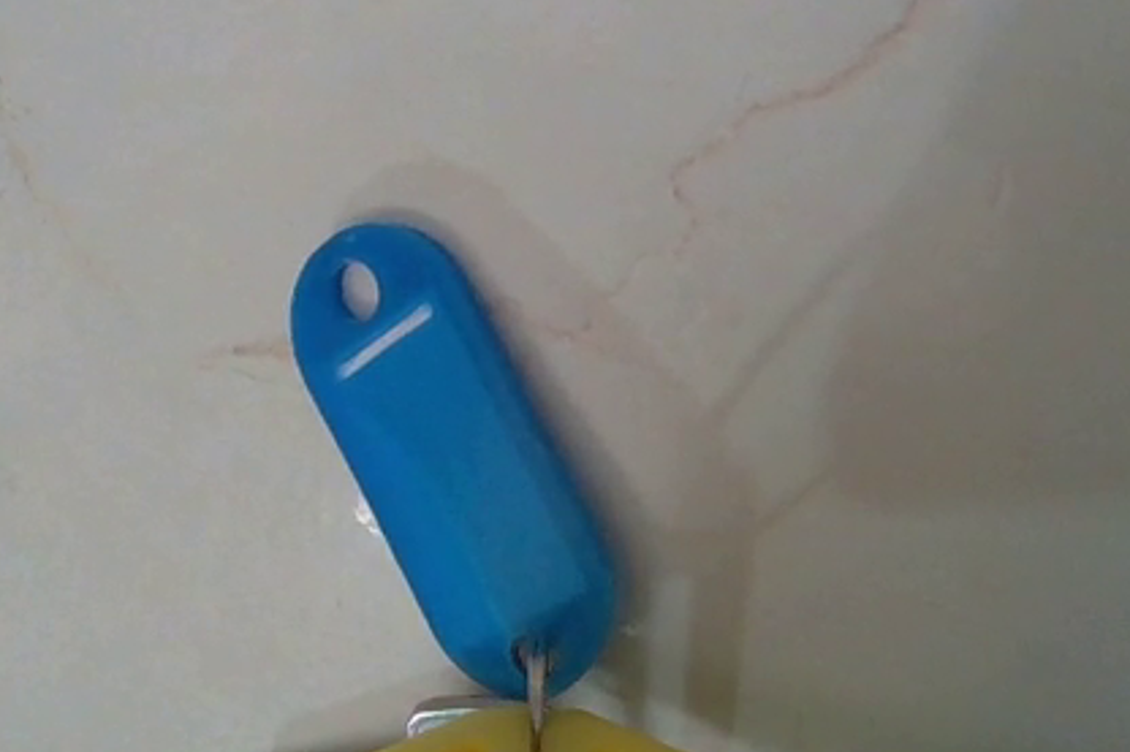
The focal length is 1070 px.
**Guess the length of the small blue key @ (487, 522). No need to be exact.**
5 centimetres

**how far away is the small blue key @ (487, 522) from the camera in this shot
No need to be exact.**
10 centimetres

